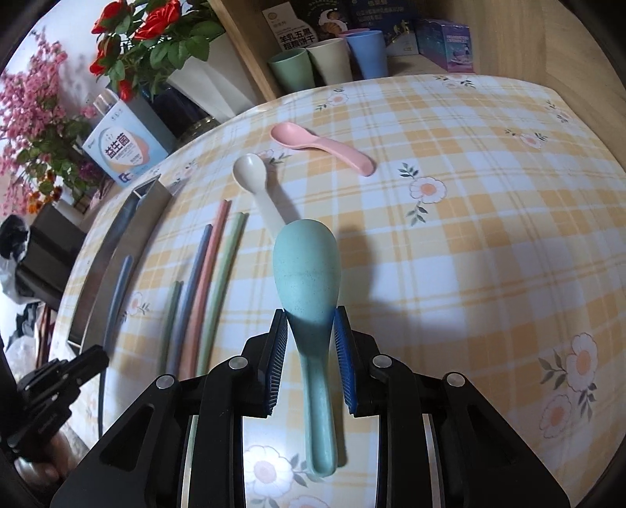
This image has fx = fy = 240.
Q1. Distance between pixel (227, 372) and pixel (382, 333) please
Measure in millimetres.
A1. approx. 90 millimetres

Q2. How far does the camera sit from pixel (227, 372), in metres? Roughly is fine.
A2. approx. 0.07 metres

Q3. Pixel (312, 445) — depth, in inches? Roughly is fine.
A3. approx. 4 inches

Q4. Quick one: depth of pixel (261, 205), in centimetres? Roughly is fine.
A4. approx. 19 centimetres

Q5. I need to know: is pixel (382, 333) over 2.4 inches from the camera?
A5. yes

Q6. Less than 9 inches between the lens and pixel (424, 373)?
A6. yes

